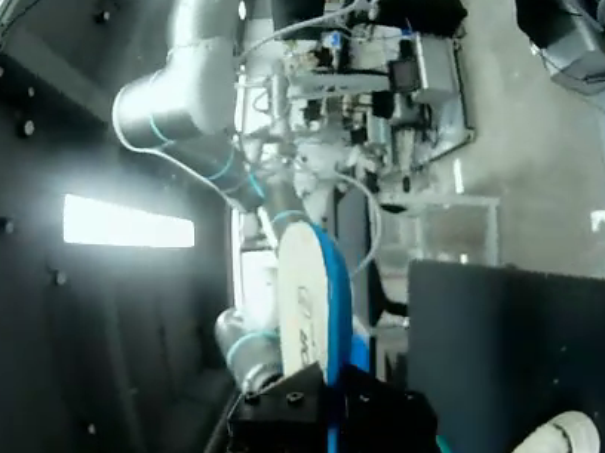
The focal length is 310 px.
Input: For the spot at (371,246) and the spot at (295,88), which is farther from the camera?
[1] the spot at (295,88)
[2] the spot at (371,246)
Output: 1
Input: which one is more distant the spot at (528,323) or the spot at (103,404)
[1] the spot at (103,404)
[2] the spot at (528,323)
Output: 1
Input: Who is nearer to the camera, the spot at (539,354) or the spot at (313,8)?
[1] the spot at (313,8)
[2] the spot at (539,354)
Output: 2
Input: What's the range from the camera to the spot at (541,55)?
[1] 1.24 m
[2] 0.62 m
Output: 2
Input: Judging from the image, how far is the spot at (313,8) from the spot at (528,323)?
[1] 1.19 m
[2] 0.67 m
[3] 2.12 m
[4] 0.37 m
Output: 3
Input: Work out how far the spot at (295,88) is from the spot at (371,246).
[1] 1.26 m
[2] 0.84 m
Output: 1
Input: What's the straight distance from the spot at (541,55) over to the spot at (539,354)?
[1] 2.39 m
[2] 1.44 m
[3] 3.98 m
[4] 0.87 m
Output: 4
